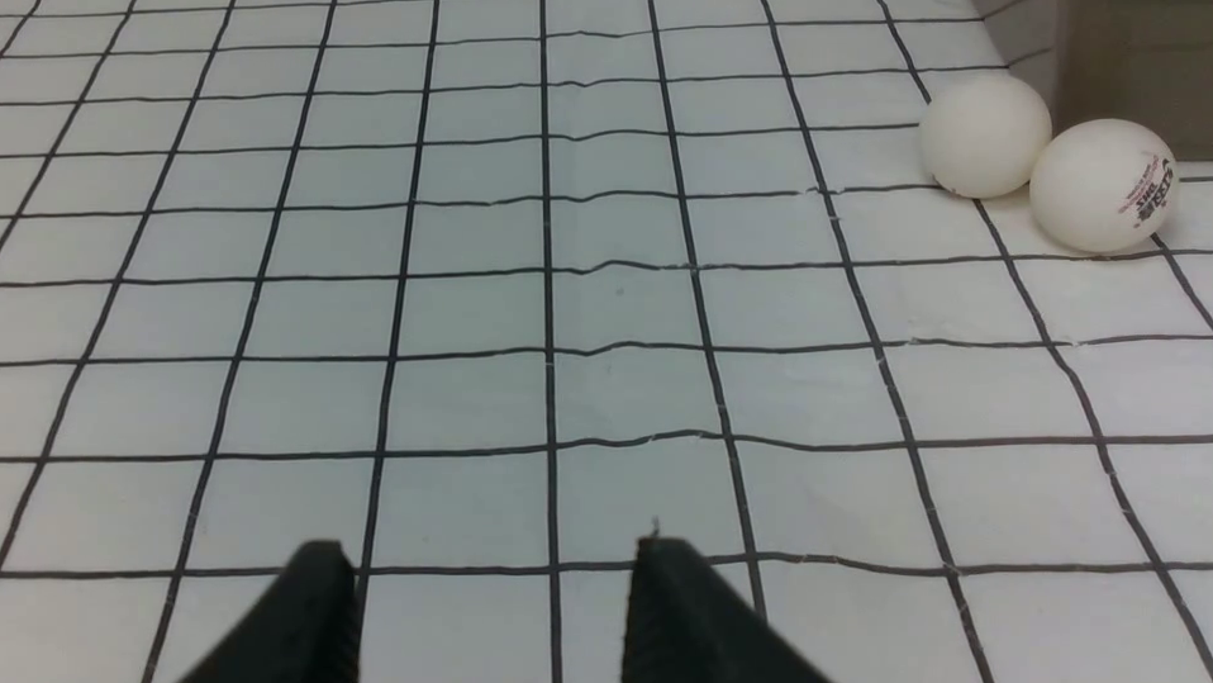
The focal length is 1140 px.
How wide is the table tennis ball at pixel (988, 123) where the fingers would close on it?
3.8 centimeters

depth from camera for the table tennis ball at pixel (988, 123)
37.3 centimeters

